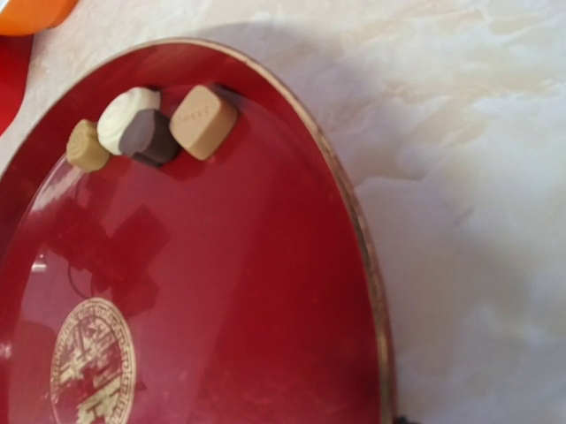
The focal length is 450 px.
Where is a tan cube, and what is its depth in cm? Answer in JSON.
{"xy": [205, 118], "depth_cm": 17.2}
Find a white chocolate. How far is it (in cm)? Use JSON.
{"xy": [117, 117], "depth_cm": 20.9}
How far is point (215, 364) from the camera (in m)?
0.149
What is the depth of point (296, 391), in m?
0.128
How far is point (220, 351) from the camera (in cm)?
14.9
